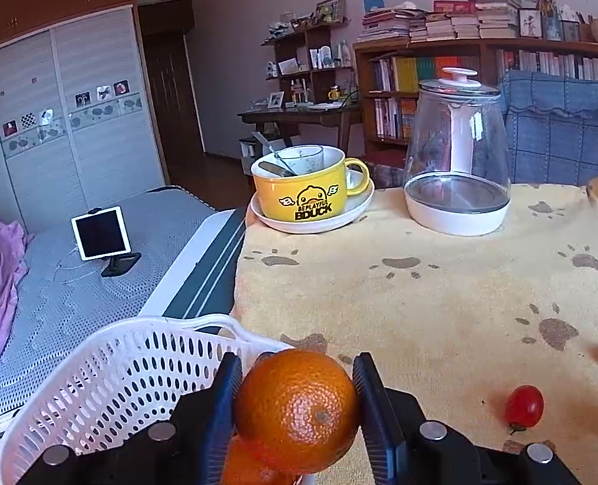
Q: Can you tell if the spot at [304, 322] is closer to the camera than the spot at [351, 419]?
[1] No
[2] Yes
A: 1
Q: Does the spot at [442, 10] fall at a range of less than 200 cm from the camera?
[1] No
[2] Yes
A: 2
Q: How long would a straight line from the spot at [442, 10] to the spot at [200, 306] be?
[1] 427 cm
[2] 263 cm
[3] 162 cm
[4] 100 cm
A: 3
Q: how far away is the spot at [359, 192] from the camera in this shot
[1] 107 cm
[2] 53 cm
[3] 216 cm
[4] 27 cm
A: 2
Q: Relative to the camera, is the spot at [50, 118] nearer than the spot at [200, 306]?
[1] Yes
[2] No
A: 2
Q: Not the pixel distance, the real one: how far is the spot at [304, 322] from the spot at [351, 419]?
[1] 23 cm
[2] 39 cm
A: 1
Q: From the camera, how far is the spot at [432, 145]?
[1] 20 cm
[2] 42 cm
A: 2
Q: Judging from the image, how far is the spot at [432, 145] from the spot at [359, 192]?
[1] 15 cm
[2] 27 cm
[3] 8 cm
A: 1
